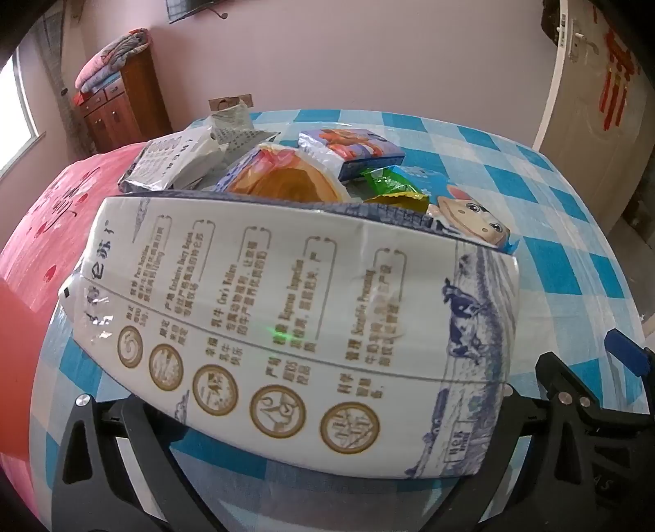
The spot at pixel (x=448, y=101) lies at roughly 95.3 cm from the camera.
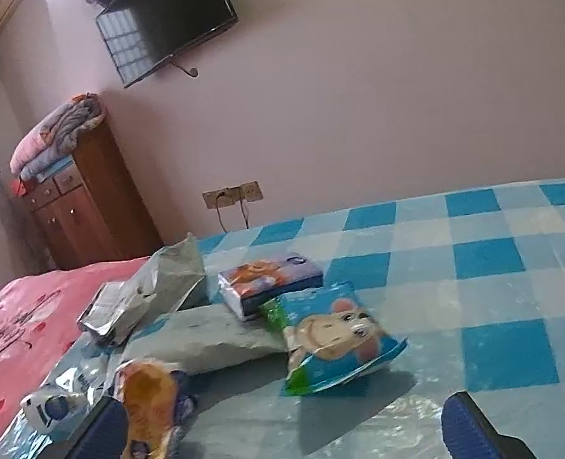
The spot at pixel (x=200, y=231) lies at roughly 210.0 cm from the camera.
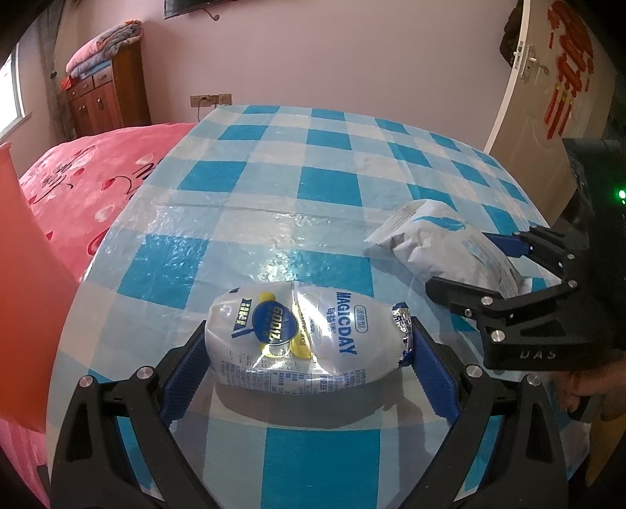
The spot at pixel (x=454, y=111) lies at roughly 104.3 cm from the camera.
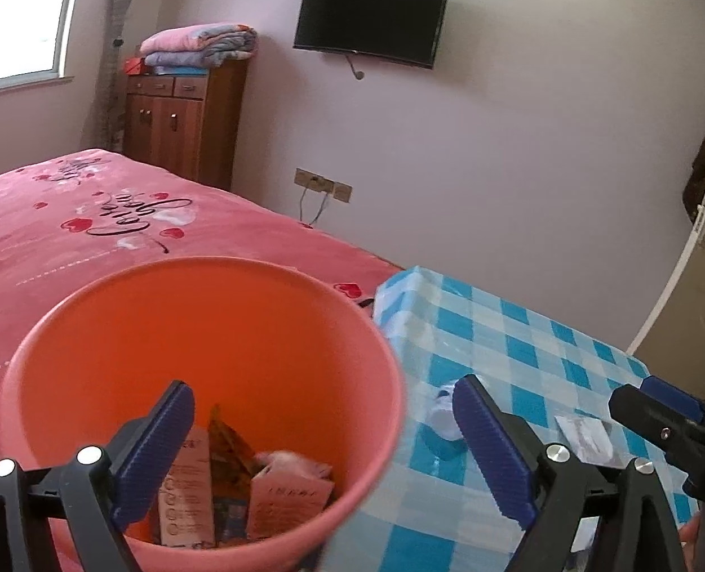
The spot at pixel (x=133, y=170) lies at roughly 99.7 cm from the camera.
